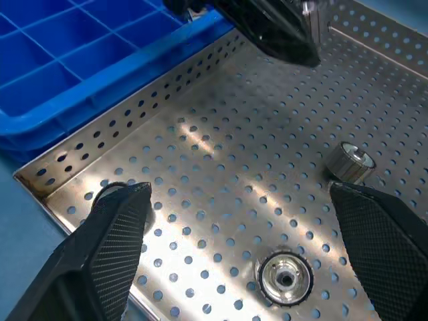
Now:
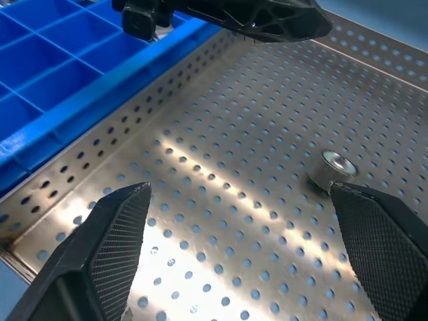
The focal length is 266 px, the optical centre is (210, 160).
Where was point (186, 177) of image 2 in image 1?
[207, 155]
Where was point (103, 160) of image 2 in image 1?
[132, 131]
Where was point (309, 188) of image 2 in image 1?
[324, 178]
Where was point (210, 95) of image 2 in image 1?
[237, 80]
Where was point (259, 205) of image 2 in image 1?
[275, 188]
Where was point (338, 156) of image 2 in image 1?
[357, 148]
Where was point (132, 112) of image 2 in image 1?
[162, 88]
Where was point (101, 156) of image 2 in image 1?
[130, 127]
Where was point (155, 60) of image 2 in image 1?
[188, 40]
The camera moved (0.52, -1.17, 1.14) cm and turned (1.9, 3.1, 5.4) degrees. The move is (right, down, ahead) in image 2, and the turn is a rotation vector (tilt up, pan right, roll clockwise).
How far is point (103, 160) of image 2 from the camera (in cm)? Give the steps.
In image 1: (132, 131)
Lens distortion: small
Without the rotation = (132, 131) rotated by (-1.9, -3.1, -5.4) degrees = (114, 148)
Parallax in y = 148 - 160 = -12 px
Pixels from centre = 148 - 160 = -12 px
Depth = (focal length * move down - pixels from centre * move ahead) / parallax = (266 * (-1.17) - (-12) * 1.14) / (-12) = (-311.22 - (-13.68)) / (-12) = -297.54 / (-12) = 24.8 cm
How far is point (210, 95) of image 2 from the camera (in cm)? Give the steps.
In image 1: (237, 80)
Lens distortion: small
Without the rotation = (237, 80) rotated by (-1.9, -3.1, -5.4) degrees = (215, 88)
Parallax in y = 88 - 95 = -7 px, too small to triangulate
Depth ≈ 31.3 cm
